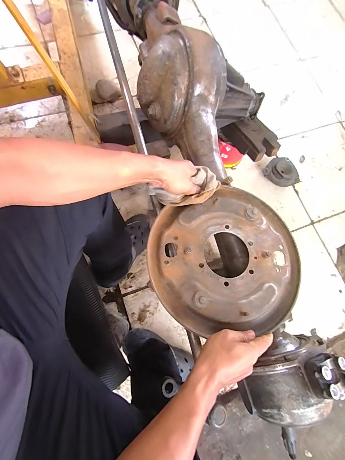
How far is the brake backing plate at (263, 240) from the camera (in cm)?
40.6
